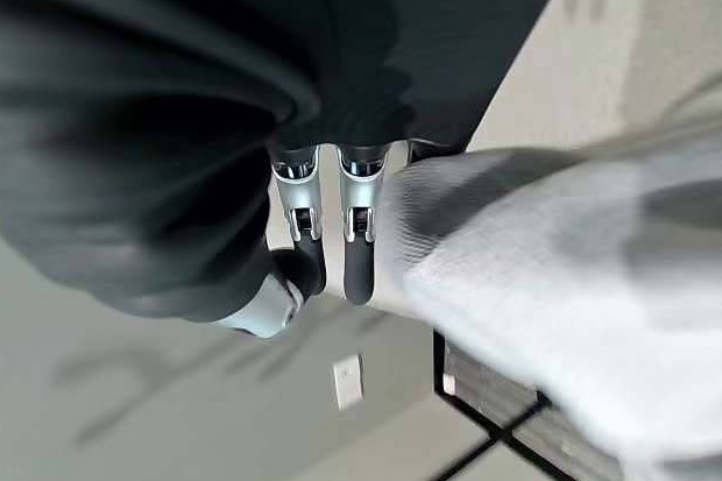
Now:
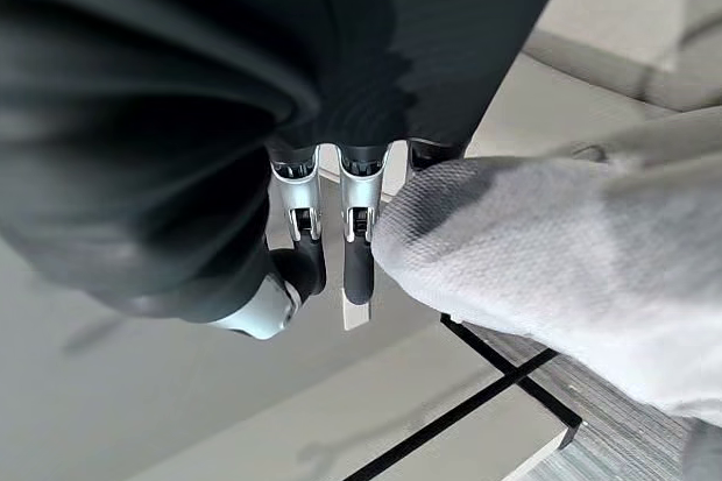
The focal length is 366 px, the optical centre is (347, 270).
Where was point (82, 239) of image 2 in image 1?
on the gripper
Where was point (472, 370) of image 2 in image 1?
[463, 437]
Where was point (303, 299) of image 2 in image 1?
on the gripper
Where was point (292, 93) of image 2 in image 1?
on the gripper
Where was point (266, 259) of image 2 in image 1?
on the gripper
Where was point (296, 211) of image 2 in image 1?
on the gripper
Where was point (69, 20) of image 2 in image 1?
on the gripper
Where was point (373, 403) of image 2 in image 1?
[365, 478]
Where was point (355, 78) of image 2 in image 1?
on the gripper
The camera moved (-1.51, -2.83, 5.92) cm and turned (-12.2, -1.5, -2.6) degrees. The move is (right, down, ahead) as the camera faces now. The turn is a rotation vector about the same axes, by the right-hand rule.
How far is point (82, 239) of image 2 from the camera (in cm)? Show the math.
In image 1: it moves with the camera, so can't triangulate
Depth by eye ≈ 5.5 cm
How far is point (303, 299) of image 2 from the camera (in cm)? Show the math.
In image 1: it moves with the camera, so can't triangulate
Depth by eye ≈ 11.4 cm
